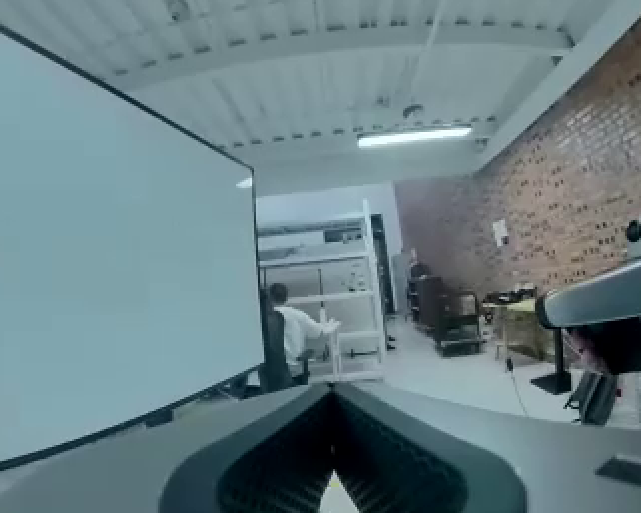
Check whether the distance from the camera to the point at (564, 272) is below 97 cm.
No.

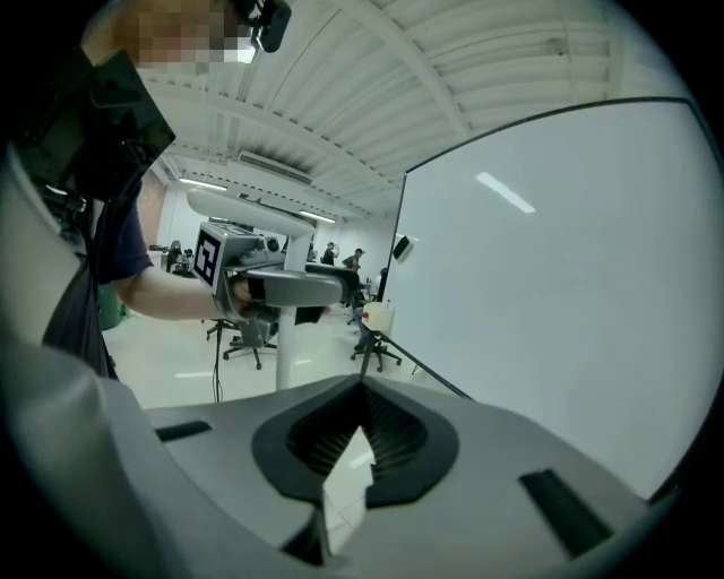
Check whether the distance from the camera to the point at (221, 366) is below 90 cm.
No.

